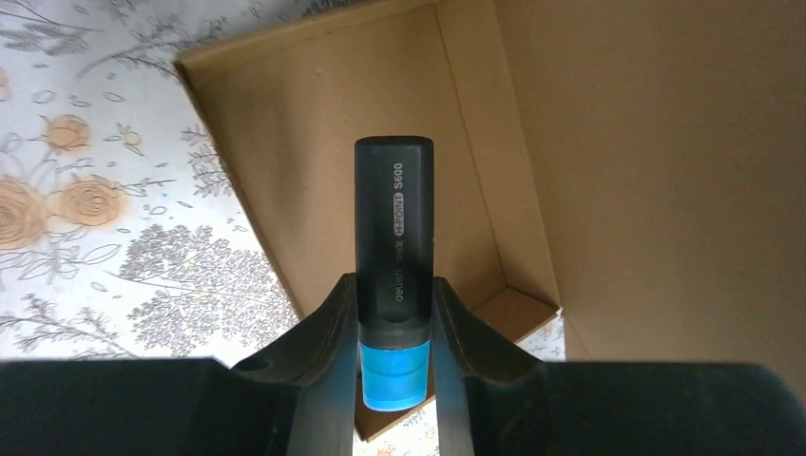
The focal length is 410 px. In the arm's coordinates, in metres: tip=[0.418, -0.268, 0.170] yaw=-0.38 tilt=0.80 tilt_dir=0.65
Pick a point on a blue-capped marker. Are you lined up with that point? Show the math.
Blue-capped marker: at (393, 157)
Where the gripper would land if lowered vertically: (299, 218)
Gap right in the image ≈ -0.012 m (as if seen from straight overhead; perspective puts the point's pixel right of the landing spot)
Gap up in the image ≈ 0.046 m
Image right, in the arm's axes = (cos(yaw), sin(yaw)) = (cos(-0.38), sin(-0.38)) = (0.929, -0.371)
Image up, in the arm's axes = (-sin(yaw), cos(yaw)) = (0.371, 0.929)
Move = gap right × image right + gap up × image up = -0.012 × (0.929, -0.371) + 0.046 × (0.371, 0.929) = (0.006, 0.047) m
New position = tip + move = (0.418, -0.268) + (0.006, 0.047) = (0.424, -0.221) m
Length of the move = √(0.006² + 0.047²) = 0.047 m
Lined up (within 0.02 m)? 0.047 ≥ 0.02, so no
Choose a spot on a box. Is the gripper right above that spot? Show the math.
Box: at (469, 71)
Where the gripper would land if lowered vertically: (299, 218)
Gap right in the image ≈ 0.120 m
Gap up in the image ≈ 0.101 m
Image right, in the arm's axes = (cos(yaw), sin(yaw)) = (cos(-0.38), sin(-0.38)) = (0.929, -0.371)
Image up, in the arm's axes = (-sin(yaw), cos(yaw)) = (0.371, 0.929)
Move = gap right × image right + gap up × image up = 0.120 × (0.929, -0.371) + 0.101 × (0.371, 0.929) = (0.149, 0.049) m
New position = tip + move = (0.418, -0.268) + (0.149, 0.049) = (0.567, -0.219) m
Length of the move = √(0.149² + 0.049²) = 0.157 m
Lined up (within 0.02 m)? 0.157 ≥ 0.02, so no
